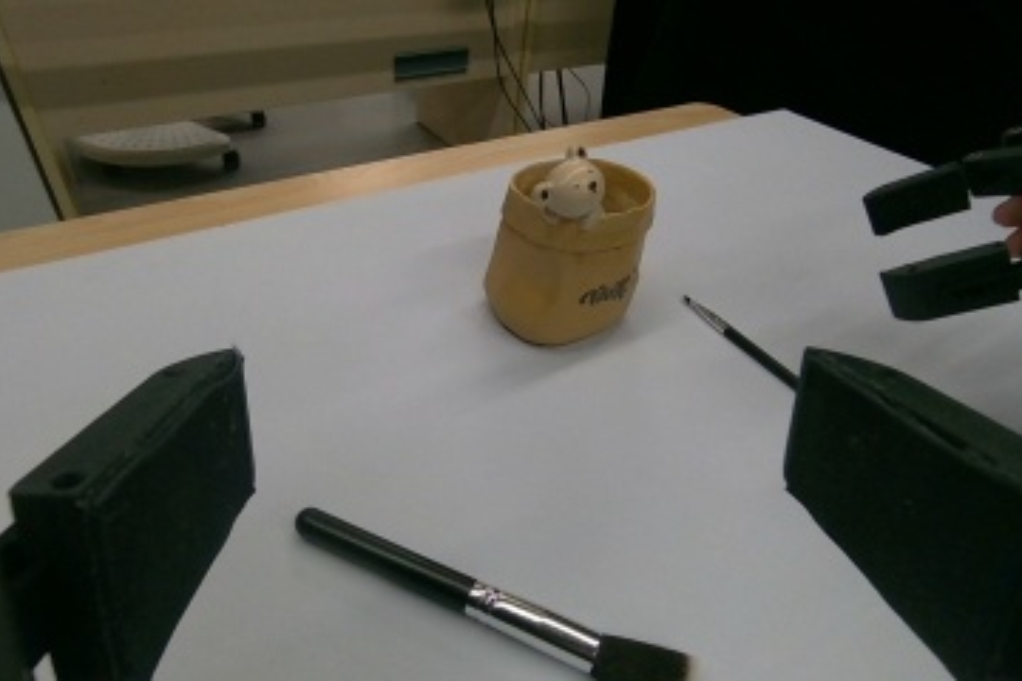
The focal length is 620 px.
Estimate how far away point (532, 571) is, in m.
0.232
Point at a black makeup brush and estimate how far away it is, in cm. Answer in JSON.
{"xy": [455, 591], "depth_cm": 21.5}
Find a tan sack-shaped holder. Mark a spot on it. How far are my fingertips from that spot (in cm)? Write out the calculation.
Where the fingertips would meet: pixel (507, 381), depth ~ 11.4 cm
Tan sack-shaped holder: pixel (560, 279), depth ~ 30.7 cm
Ahead = object depth - fingertip depth = 30.7 - 11.4 = 19.3 cm
Right of the fingertips ~ 4.3 cm
Down from the fingertips ~ -3.8 cm
Straight-line distance = sqrt(ahead**2 + right**2 + down**2) = sqrt(19.3**2 + 4.3**2 + (-3.8)**2) = 20.1 cm
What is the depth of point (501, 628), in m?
0.209
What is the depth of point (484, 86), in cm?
181.1
